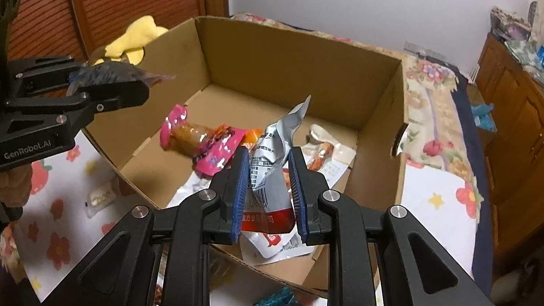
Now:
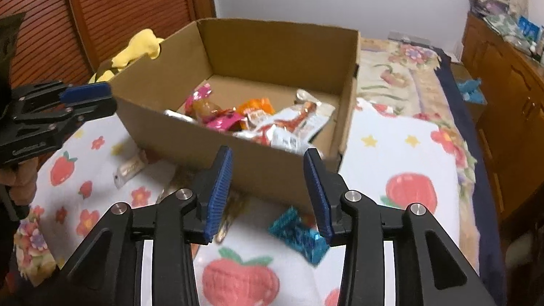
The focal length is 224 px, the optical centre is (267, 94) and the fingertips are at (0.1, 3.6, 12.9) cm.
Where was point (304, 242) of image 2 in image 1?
out of view
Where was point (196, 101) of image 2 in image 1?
[182, 122]
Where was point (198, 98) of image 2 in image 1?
[185, 118]
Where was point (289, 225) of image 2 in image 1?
[281, 304]
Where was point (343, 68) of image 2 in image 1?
[372, 101]
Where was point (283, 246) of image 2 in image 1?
out of view
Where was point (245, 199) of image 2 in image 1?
[230, 270]
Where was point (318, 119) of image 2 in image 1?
[333, 168]
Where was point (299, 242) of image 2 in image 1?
out of view
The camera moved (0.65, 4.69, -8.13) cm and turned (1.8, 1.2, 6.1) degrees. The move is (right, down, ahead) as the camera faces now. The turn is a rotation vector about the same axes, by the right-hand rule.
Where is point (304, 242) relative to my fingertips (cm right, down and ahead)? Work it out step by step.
Match in image 1: out of view, so can't triangulate
Depth by eye ≈ 18.4 cm
Right of the camera ≈ 3.6 cm
Down from the camera ≈ 14.6 cm
Offset = (right, down, depth) - fingertips = (3.6, 14.6, 18.4) - (0.1, 3.6, 12.9) = (3.5, 11.0, 5.5) cm
Between the fingers? no
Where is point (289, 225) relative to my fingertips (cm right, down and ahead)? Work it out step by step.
Match in image 1: (281, 304)
Lens distortion: too large to triangulate
Depth by eye ≈ 20.3 cm
Right of the camera ≈ 2.3 cm
Down from the camera ≈ 13.5 cm
Offset = (right, down, depth) - fingertips = (2.3, 13.5, 20.3) - (0.1, 3.6, 12.9) = (2.2, 9.9, 7.4) cm
Between the fingers? no
